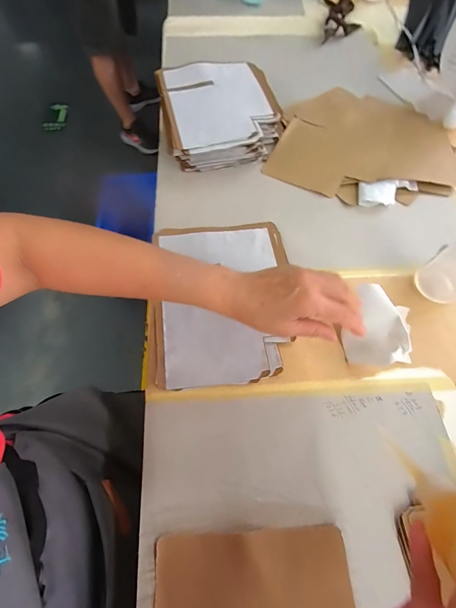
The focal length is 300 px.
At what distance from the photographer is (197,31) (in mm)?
740

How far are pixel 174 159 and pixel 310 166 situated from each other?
24.5cm

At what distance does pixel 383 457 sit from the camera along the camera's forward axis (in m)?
0.353

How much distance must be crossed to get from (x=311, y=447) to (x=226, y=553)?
5.47 inches

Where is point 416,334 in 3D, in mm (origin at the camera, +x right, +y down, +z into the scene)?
(264, 42, 423)

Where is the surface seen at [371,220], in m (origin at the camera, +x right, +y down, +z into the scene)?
(0.240, -0.141, 0.502)

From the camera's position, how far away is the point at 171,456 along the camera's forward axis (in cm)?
33.3

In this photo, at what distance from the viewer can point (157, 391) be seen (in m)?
0.363

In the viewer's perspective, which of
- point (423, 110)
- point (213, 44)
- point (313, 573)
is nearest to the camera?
point (313, 573)

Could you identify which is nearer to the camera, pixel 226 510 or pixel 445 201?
pixel 226 510

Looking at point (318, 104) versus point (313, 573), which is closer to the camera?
point (313, 573)

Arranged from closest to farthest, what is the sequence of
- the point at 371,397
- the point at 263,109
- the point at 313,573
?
the point at 313,573 → the point at 371,397 → the point at 263,109

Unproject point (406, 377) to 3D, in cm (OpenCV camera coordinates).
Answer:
(23.0, 9.4, 38.9)

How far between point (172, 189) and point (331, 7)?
67.8cm

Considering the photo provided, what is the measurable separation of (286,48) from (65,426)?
955mm

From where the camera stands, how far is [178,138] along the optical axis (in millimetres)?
505

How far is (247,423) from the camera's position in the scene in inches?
13.74

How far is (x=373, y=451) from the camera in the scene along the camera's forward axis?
0.354 metres

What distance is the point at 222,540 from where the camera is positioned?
0.301 metres

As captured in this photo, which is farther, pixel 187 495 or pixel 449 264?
pixel 449 264

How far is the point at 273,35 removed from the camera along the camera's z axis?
0.748 meters

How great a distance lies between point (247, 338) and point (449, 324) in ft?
0.946

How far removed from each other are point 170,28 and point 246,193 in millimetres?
551
